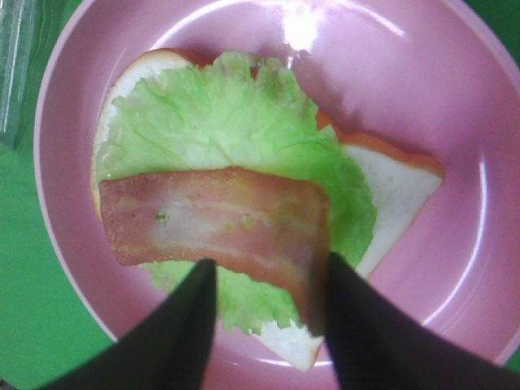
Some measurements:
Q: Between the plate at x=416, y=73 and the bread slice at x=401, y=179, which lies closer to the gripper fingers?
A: The bread slice — that one's closer.
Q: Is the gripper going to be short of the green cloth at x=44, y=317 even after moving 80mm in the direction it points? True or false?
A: true
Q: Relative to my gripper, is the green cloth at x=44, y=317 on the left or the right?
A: Left, I think.
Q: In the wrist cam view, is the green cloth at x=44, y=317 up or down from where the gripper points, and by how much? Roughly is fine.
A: Approximately 106mm down.
